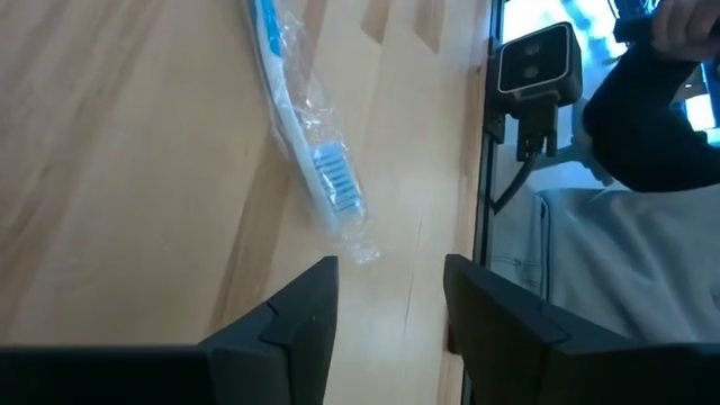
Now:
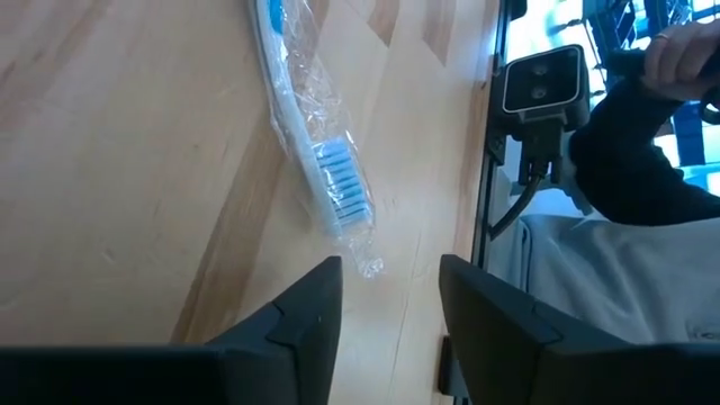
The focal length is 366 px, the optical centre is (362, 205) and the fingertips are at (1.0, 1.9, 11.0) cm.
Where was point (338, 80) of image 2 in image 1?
[333, 83]
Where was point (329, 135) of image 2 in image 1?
[323, 140]
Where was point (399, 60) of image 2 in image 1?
[392, 55]
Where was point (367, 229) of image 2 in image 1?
[360, 220]
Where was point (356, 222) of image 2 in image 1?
[349, 215]
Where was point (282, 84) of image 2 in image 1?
[281, 99]
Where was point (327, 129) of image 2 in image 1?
[322, 135]
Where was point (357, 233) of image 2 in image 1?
[351, 224]
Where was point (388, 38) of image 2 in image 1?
[381, 37]
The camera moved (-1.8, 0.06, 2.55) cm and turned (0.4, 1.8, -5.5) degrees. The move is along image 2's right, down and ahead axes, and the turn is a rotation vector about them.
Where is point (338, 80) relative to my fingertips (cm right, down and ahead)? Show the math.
In image 1: (333, 83)
Lens distortion: small
With the camera's turn undone = (333, 83) rotated by (-0.4, -1.8, 5.5) degrees = (333, 83)
Shift in x = 333 - 338 = -5 px, too small to triangulate
Depth ≈ 12.1 cm
Right of the camera = (x - centre x) · depth / focal length = (338 - 362) · 12.1 / 366 = -0.8 cm
Down from the camera = (y - centre y) · depth / focal length = (80 - 205) · 12.1 / 366 = -4.1 cm
Offset = (right, down, depth) - fingertips = (-0.8, -4.1, 12.1) - (1.0, 1.9, 11.0) = (-1.8, -6.0, 1.1) cm
Between the fingers? no
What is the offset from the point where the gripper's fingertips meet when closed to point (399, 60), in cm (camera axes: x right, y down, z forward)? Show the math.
In image 1: (392, 55)
Lens distortion: small
With the camera's turn undone = (392, 55) rotated by (-0.4, -1.8, 5.5) degrees = (394, 61)
Shift in x = 394 - 399 = -5 px, too small to triangulate
Depth ≈ 14.7 cm
Right of the camera = (x - centre x) · depth / focal length = (399 - 362) · 14.7 / 366 = 1.5 cm
Down from the camera = (y - centre y) · depth / focal length = (60 - 205) · 14.7 / 366 = -5.8 cm
Offset = (right, down, depth) - fingertips = (1.5, -5.8, 14.7) - (1.0, 1.9, 11.0) = (0.5, -7.7, 3.7) cm
Between the fingers? no
